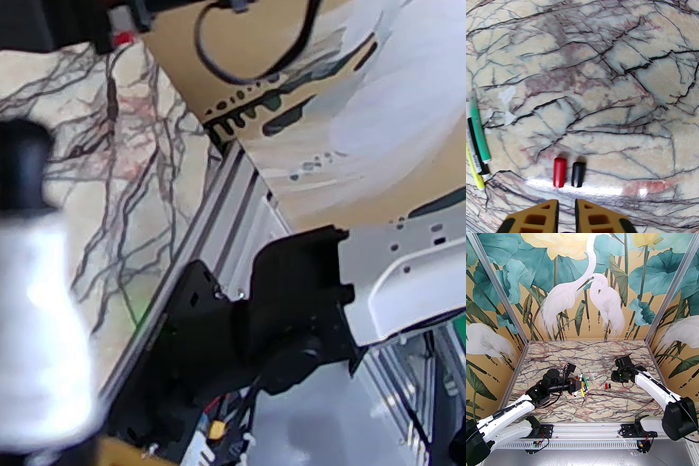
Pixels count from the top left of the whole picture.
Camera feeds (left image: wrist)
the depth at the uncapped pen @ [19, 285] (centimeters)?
5.0 cm.

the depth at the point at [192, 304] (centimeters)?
55.4 cm.

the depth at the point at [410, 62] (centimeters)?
69.2 cm.

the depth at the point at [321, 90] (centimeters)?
72.3 cm.

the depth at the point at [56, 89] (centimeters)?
51.6 cm.

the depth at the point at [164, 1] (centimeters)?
26.6 cm.

